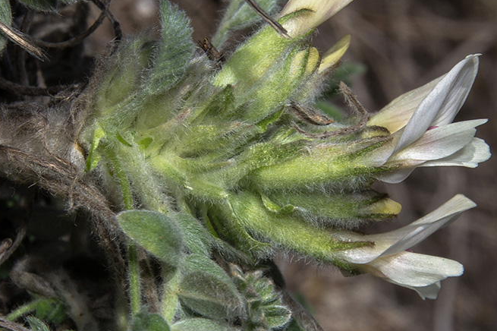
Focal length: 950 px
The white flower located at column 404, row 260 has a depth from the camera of 92 mm.
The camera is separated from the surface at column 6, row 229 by 101 mm.
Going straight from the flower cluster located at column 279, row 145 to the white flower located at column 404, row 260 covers 16 mm.
